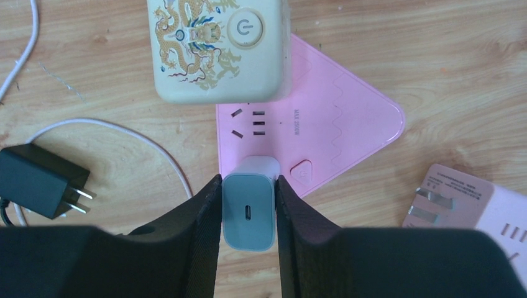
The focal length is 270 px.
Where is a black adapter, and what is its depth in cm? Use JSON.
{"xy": [43, 180], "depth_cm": 18.2}
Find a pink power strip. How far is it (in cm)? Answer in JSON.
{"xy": [322, 128], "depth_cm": 17.9}
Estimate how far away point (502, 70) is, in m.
0.201
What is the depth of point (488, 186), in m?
0.160
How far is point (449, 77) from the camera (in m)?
0.201
